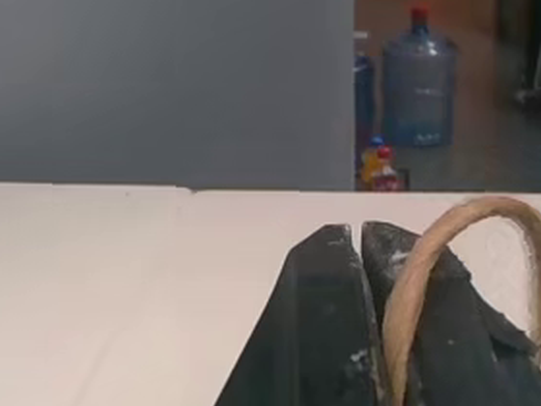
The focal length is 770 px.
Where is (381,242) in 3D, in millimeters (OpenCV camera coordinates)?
(12, 4, 84)

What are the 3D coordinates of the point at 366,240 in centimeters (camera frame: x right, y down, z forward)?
(1.1, 0.4, 8.9)

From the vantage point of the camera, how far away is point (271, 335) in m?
0.072

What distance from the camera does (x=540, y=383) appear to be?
0.067 m

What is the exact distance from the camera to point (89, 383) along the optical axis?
45.3cm

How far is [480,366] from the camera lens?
0.218ft

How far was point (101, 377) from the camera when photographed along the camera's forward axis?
456mm

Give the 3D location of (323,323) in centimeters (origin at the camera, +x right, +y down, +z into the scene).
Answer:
(0.5, 1.1, 7.0)

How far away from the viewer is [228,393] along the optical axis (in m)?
0.069

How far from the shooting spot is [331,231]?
8.7 centimetres

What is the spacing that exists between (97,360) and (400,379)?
43.0 centimetres

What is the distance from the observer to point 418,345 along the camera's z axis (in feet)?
0.223

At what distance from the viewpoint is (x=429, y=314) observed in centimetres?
7.1
